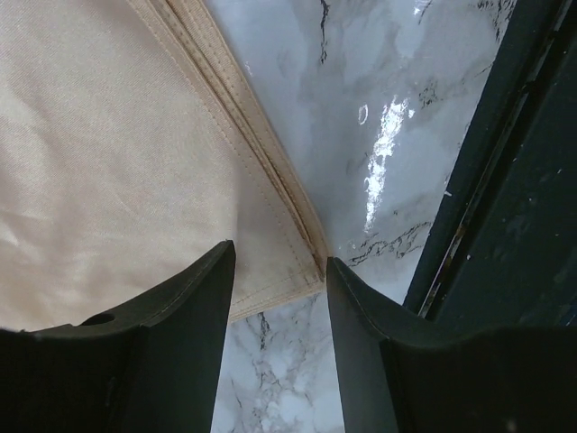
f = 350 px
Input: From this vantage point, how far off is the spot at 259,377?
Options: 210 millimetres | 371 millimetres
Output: 210 millimetres
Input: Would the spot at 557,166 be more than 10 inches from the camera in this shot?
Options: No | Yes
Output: No
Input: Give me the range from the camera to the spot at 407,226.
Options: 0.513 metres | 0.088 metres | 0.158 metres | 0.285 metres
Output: 0.158 metres
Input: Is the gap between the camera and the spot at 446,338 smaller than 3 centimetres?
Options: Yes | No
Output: No
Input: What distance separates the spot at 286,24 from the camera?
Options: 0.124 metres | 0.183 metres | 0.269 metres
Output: 0.124 metres
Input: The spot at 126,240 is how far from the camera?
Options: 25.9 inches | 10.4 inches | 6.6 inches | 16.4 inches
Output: 6.6 inches
